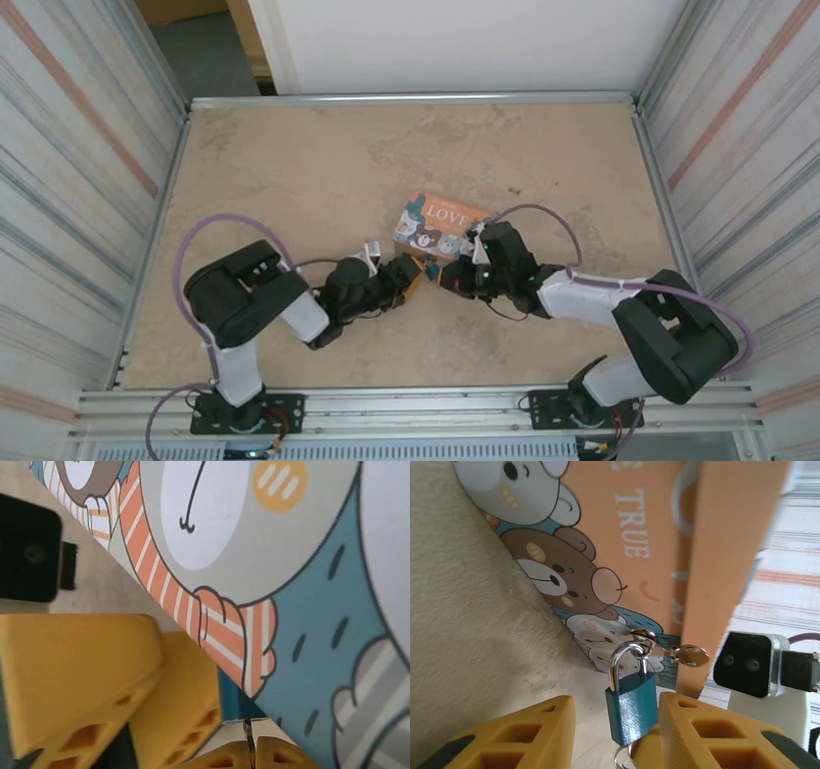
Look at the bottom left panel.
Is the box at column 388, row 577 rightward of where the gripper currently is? yes
